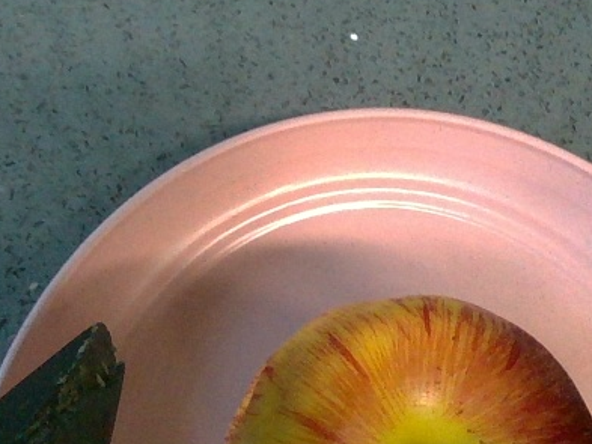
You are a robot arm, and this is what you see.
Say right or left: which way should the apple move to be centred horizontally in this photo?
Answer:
Left
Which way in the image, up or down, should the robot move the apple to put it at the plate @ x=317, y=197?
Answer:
Up
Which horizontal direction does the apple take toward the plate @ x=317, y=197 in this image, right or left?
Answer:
Left
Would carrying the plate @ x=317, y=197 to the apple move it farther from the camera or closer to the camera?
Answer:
Closer
